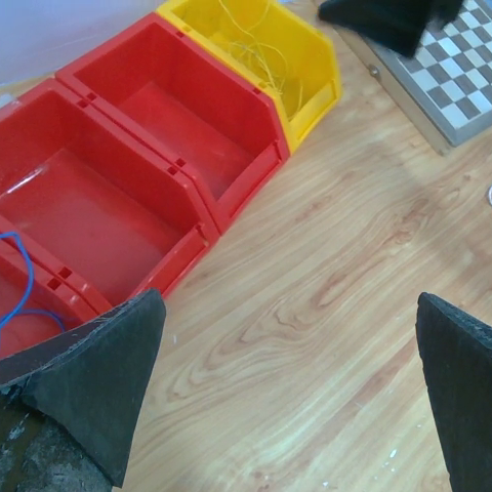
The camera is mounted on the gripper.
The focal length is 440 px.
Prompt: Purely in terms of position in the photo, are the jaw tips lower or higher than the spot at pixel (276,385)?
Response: higher

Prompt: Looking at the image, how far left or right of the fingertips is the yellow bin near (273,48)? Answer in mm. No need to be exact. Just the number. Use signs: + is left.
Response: 22

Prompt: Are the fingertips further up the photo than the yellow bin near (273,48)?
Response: no

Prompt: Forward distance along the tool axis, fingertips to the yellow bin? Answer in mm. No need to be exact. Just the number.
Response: 416

